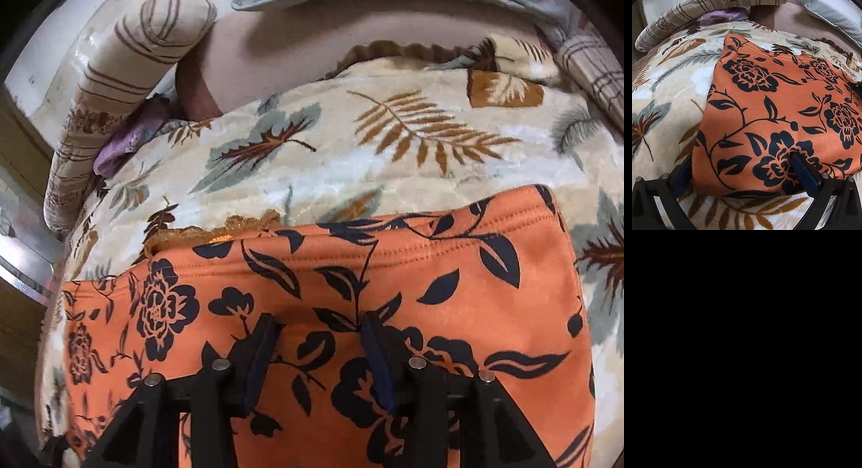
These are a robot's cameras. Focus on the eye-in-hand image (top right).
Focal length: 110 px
### Of the two, pixel (741, 176) and the orange garment seen at (779, 115), which is closest to the camera?
pixel (741, 176)

### Does pixel (691, 111) lie farther from the camera than pixel (800, 136)?
yes

### Would pixel (743, 103) be more than 0.05 meters from the camera in this shot?
yes

### Of pixel (685, 177) and pixel (762, 88), which one is farther from the camera?
pixel (762, 88)

